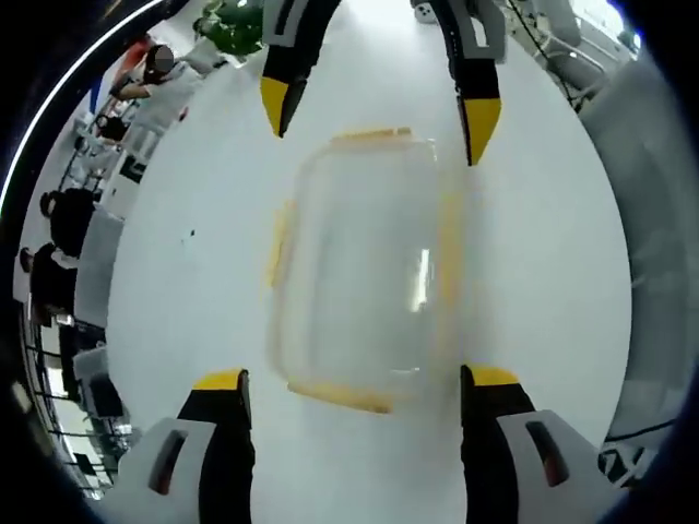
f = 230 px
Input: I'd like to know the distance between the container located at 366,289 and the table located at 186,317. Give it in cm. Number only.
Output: 26.8
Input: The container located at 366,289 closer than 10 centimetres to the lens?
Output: no
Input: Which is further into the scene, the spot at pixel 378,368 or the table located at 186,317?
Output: table located at 186,317
